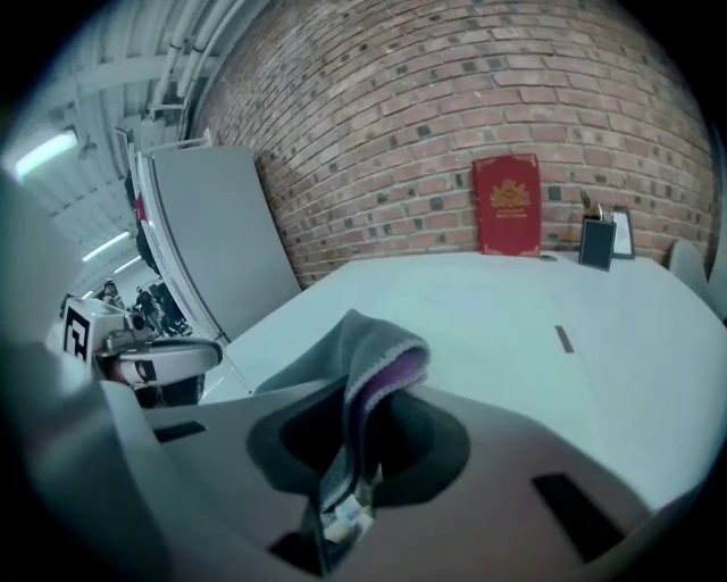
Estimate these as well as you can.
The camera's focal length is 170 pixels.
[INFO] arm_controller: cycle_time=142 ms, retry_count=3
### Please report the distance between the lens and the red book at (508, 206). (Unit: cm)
35.1 centimeters

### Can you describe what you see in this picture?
My gripper is holding a grey cloth with a purple underside over a white table, with a red book-like item and a small dark frame-like object standing near a brick wall.

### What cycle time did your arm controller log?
142 ms

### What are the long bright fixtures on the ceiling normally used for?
Lighting the room

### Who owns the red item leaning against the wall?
I can't tell from the photo who owns it.

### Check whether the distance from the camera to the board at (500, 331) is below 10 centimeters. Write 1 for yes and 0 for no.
0

